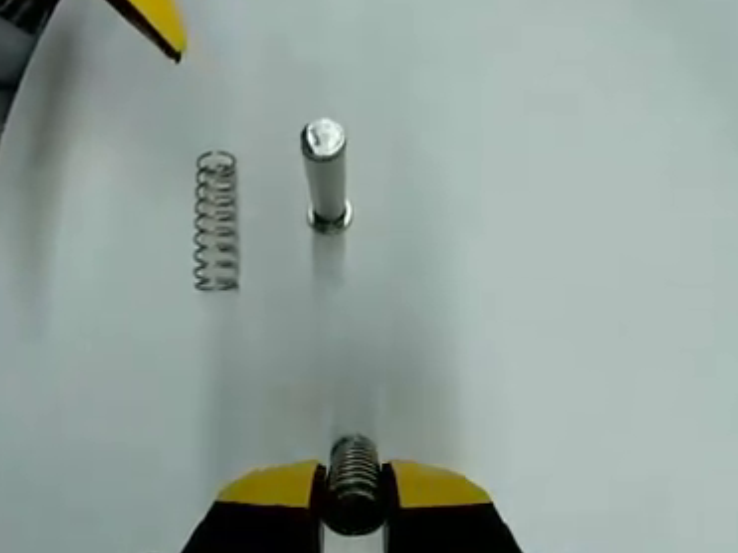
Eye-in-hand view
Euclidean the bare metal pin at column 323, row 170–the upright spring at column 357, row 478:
8.7 centimeters
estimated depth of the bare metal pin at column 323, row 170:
11.0 centimeters
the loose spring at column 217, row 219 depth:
14.9 centimeters
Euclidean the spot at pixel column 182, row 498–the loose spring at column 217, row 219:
10.6 centimeters
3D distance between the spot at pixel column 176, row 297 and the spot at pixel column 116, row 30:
16.1 centimeters
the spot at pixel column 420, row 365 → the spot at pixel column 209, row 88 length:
14.6 centimeters
